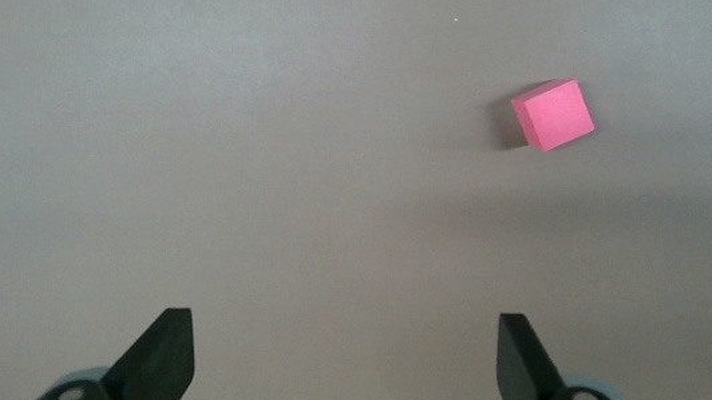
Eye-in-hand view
Measured at the fingertips, my distance to the pink cube @ (x=552, y=110) is forty-four centimetres.
